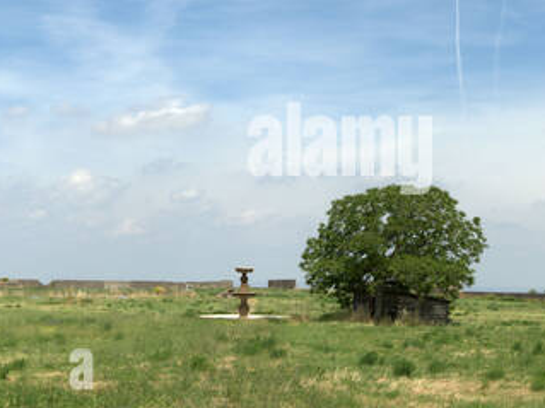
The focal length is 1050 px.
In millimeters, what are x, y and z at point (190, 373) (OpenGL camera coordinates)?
(-1559, -3299, -20464)

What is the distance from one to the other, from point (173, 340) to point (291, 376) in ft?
30.5

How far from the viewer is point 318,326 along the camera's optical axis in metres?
37.6

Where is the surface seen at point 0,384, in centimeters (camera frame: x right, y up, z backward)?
(-460, -310, -1818)

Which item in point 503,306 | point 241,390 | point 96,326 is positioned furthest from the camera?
point 503,306

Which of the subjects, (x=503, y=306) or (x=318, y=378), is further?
(x=503, y=306)

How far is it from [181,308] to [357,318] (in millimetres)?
16923

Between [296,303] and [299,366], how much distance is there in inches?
1495

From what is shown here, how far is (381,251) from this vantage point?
4058 centimetres

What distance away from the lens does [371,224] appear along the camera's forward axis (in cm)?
4210

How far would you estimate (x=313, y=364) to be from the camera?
23128 millimetres

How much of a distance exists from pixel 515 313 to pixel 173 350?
1332 inches

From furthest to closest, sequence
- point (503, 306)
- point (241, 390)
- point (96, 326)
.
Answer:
point (503, 306), point (96, 326), point (241, 390)

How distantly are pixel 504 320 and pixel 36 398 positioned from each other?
3449 cm

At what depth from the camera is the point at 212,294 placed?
8020 cm

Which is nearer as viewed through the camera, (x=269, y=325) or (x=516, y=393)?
(x=516, y=393)

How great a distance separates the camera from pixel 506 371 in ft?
71.1

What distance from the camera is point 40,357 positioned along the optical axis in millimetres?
23974

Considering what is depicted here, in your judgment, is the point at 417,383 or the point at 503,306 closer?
the point at 417,383

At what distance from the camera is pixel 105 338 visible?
30135 mm

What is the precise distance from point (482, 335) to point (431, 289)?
687cm

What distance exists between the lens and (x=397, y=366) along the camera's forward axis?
21735mm

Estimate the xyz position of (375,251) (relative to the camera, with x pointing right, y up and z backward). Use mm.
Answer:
(4058, -1883, -40694)
